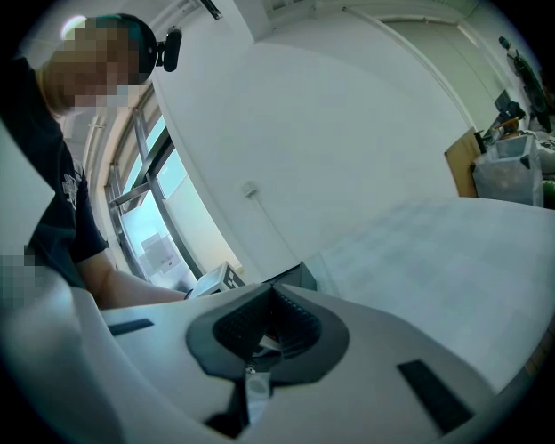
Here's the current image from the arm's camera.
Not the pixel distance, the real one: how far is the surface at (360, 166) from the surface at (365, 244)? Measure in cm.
53.7 centimetres.
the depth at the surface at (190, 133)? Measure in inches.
35.4 inches.
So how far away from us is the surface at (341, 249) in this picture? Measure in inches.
18.4 inches.
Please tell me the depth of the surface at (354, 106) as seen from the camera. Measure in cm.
62.2 centimetres.
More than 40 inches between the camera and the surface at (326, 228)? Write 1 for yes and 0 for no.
0
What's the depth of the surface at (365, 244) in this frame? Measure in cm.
39.2 centimetres.
